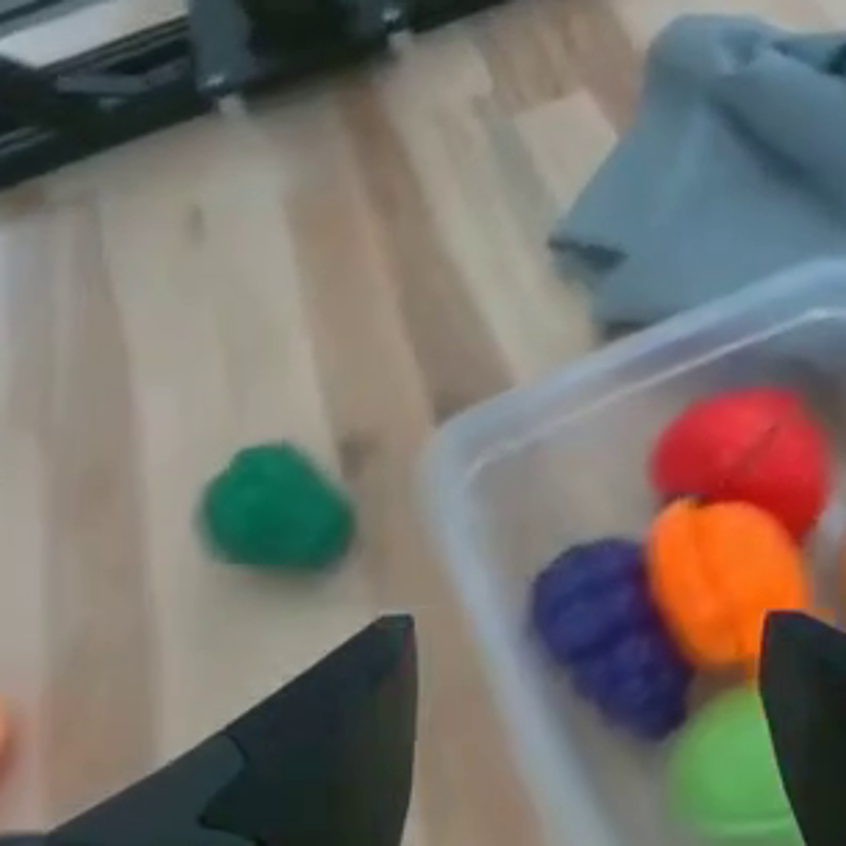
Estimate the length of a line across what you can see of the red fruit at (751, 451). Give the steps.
Physical size ~ 5.3 cm
Opposite edges: (671, 425), (828, 476)
Size in pixels = sqrt((828 - 671)**2 + (476 - 425)**2) = 165 px
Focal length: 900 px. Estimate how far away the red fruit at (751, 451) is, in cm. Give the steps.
Distance from the camera = focal length * physical size / size in pixels = 900 * 5.3 / 165 = 28.9 cm
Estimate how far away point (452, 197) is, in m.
0.454
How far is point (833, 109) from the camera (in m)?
0.336
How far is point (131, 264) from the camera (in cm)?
47.8
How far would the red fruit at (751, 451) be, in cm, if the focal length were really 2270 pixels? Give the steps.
Distance from the camera = focal length * physical size / size in pixels = 2270 * 5.3 / 165 = 72.9 cm
